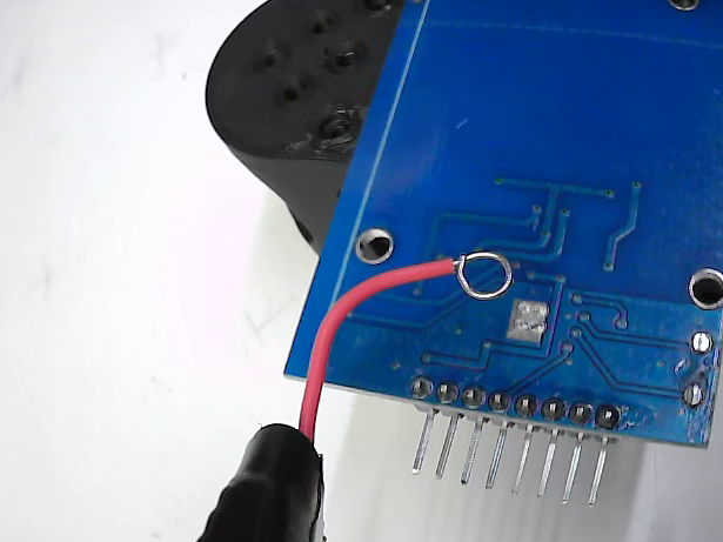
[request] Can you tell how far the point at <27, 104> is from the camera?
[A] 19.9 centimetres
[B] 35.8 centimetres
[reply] [B]
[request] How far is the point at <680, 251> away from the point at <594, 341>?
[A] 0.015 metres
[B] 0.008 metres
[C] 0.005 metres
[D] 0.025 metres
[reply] [D]
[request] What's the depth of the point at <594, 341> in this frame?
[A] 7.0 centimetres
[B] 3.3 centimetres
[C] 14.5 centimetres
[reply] [C]
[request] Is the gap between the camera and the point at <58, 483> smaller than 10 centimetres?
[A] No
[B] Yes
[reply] [A]
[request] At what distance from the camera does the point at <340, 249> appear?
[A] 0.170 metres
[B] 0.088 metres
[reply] [A]
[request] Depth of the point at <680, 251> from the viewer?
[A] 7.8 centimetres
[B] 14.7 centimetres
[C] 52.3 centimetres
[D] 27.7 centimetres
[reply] [B]
